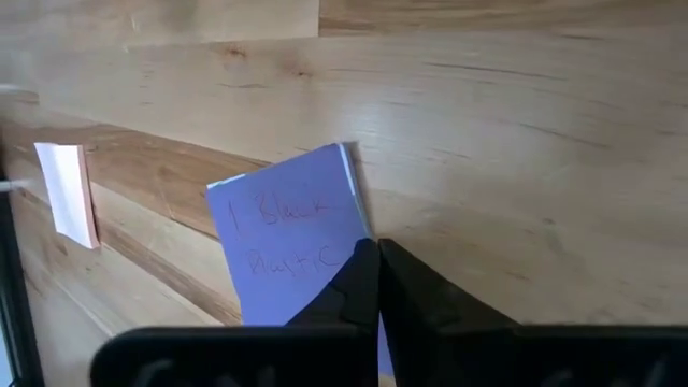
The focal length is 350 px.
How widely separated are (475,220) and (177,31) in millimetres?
126

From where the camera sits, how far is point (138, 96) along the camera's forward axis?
0.156 metres

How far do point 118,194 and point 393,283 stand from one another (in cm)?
17.2

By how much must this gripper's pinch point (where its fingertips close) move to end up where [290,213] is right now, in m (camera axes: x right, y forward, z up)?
(-0.030, 0.005, 0.012)

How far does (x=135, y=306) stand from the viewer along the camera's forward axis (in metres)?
0.202

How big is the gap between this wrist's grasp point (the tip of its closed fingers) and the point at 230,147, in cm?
6.7

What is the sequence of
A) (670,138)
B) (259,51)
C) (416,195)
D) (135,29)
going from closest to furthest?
1. (670,138)
2. (416,195)
3. (259,51)
4. (135,29)

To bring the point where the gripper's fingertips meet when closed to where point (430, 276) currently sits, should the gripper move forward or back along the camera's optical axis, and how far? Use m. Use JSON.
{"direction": "back", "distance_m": 0.031}

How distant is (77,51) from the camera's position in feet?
0.595

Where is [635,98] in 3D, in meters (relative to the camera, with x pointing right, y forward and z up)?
(0.051, 0.062, 0.017)

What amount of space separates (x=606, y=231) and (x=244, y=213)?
10.7cm

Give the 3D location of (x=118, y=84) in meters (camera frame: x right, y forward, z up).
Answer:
(-0.110, 0.164, 0.052)

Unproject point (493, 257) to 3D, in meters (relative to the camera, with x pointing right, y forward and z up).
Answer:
(0.033, 0.081, -0.015)

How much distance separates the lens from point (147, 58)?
146 millimetres

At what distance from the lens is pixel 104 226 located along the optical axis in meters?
0.206

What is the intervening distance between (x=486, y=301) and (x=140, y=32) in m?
0.165

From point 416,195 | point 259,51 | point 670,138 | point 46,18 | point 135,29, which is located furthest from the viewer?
point 46,18

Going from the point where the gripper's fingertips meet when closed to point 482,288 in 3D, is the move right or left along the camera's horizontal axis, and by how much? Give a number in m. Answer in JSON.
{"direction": "right", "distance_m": 0.021}

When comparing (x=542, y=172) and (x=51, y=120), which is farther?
(x=51, y=120)

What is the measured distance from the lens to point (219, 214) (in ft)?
0.445

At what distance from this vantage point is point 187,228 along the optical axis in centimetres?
15.4

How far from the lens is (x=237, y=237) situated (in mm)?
132

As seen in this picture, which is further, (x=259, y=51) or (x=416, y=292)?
(x=259, y=51)

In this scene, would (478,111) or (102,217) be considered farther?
(102,217)

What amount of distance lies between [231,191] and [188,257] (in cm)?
5.1

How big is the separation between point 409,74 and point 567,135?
0.122 ft

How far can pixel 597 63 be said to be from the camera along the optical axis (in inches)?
2.52
